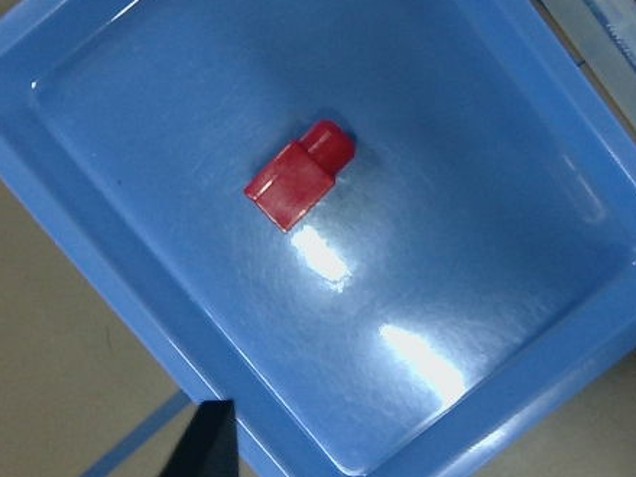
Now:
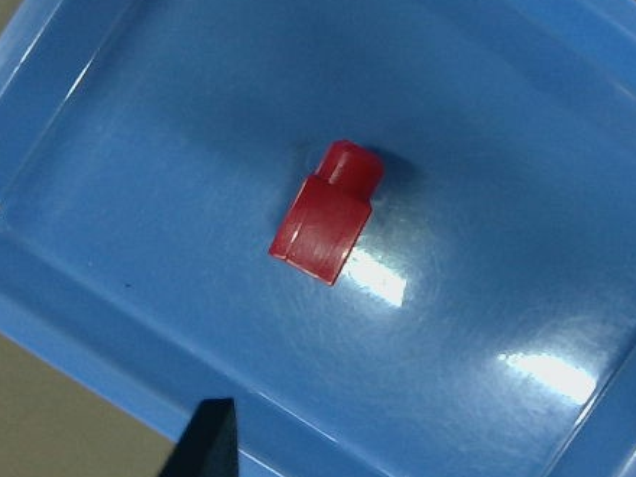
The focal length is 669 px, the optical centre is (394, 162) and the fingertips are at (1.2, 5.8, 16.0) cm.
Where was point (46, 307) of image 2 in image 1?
[50, 178]
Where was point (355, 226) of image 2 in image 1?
[318, 193]
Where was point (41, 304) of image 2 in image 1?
[46, 174]
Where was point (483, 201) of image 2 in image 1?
[427, 205]
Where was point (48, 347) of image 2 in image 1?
[42, 210]
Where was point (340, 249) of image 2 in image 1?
[300, 206]
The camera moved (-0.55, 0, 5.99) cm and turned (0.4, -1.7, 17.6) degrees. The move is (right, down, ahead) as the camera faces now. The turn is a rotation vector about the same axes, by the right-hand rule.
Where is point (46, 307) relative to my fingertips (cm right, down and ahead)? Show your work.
Same point in image 1: (50, 178)
Lens distortion: small
Corrected for the turn = (50, 178) rotated by (-0.4, 1.7, -17.6) degrees = (95, 281)
Disparity in x = 95 - 46 = 49 px
Pixels from centre = 95 - 394 = -299 px
Depth = (focal length * move right - pixels from centre * move ahead) / disparity = (669 * (-0.55) - (-299) * 5.99) / 49 = (-367.95 - (-1791.01)) / 49 = 1423.06 / 49 = 29.0 cm
Right of the camera = (x - centre x) * depth / focal length = (46 - 394) * 29.0 / 669 = -15.1 cm
Down from the camera = (y - centre y) * depth / focal length = (307 - 162) * 29.0 / 669 = 6.3 cm
From the fingertips = (right, down, depth) - fingertips = (-15.1, 6.3, 29.0) - (1.2, 5.8, 16.0) = (-16.3, 0.5, 13.0) cm
Would the fingertips close on that exact spot? no
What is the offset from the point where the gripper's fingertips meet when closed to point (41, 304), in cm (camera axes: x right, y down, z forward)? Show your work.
Same point in image 1: (46, 174)
Lens distortion: small
Corrected for the turn = (46, 174) rotated by (-0.4, 1.7, -17.6) degrees = (91, 279)
Disparity in x = 91 - 41 = 50 px
Pixels from centre = 91 - 394 = -303 px
Depth = (focal length * move right - pixels from centre * move ahead) / disparity = (669 * (-0.55) - (-303) * 5.99) / 50 = (-367.95 - (-1814.97)) / 50 = 1447.02 / 50 = 28.9 cm
Right of the camera = (x - centre x) * depth / focal length = (41 - 394) * 28.9 / 669 = -15.2 cm
Down from the camera = (y - centre y) * depth / focal length = (304 - 162) * 28.9 / 669 = 6.1 cm
From the fingertips = (right, down, depth) - fingertips = (-15.2, 6.1, 28.9) - (1.2, 5.8, 16.0) = (-16.4, 0.3, 12.9) cm
Would the fingertips close on that exact spot? no
